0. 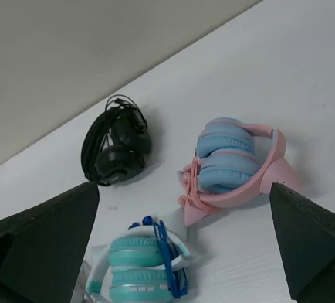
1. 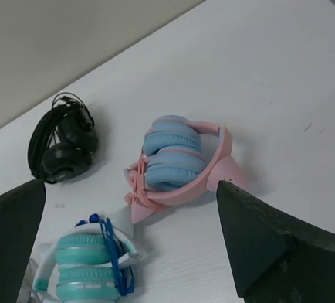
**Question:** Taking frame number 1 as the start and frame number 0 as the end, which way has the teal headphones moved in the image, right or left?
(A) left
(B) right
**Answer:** (B) right

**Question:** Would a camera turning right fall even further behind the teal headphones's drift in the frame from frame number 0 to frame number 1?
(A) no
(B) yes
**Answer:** (B) yes

